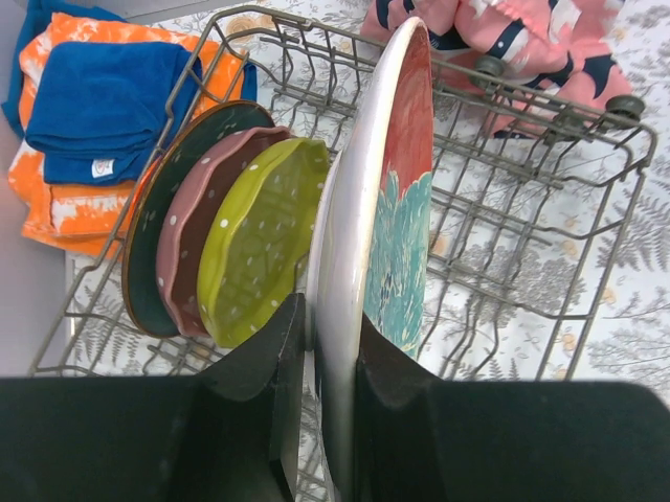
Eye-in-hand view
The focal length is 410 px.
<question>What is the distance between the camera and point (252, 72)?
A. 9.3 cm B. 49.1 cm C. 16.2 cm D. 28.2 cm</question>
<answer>B</answer>
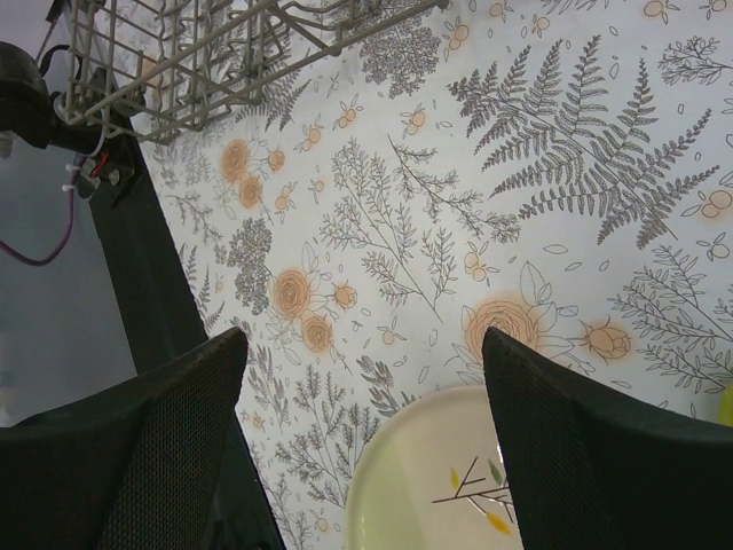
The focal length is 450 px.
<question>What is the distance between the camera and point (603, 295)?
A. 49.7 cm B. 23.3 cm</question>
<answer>B</answer>
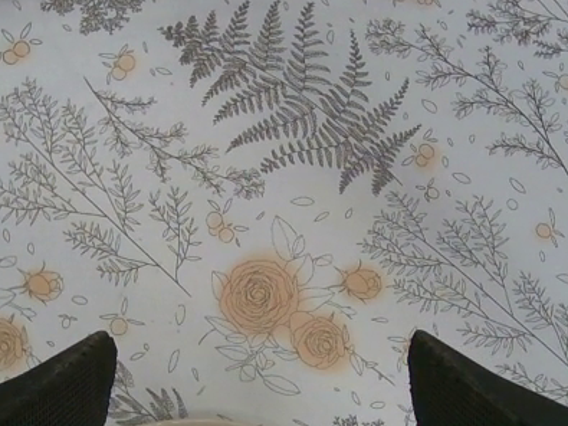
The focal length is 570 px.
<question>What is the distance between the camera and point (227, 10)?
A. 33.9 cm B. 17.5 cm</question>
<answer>A</answer>
